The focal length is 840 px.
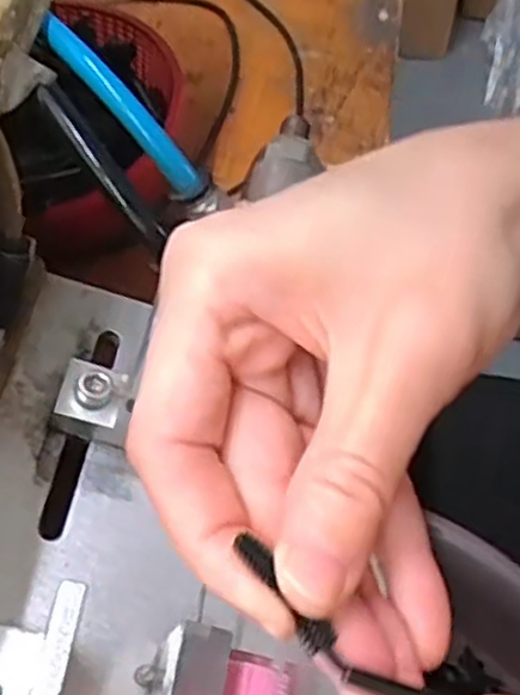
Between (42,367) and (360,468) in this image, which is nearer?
(360,468)

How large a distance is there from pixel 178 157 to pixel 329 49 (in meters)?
0.225

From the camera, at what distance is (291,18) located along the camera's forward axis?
0.449 metres

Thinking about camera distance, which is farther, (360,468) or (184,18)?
(184,18)

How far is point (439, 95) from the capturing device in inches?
61.32

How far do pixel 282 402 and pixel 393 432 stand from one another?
29mm

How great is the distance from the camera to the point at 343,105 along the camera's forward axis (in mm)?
414

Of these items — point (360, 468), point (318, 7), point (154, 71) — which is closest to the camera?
point (360, 468)

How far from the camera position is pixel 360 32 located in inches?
17.31

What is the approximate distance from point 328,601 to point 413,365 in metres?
0.045

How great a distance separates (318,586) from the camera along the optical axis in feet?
0.478

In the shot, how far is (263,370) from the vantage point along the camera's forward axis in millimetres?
168

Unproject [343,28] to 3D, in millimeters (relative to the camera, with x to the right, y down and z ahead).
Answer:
(43, -166, 439)

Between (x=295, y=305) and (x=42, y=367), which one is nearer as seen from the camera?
(x=295, y=305)

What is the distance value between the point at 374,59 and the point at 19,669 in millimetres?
336

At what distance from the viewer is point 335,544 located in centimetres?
15.0

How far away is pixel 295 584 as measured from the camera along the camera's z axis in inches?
5.73

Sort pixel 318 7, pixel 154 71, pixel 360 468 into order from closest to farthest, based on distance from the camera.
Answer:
pixel 360 468
pixel 154 71
pixel 318 7

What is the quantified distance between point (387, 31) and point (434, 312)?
340 mm

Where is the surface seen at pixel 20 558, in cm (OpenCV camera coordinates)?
(-6.9, 6.1, 24.0)

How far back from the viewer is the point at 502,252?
0.163 metres

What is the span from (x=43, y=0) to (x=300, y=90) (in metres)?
0.201

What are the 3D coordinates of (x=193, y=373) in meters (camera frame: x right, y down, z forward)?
(-0.013, 0.005, 0.156)
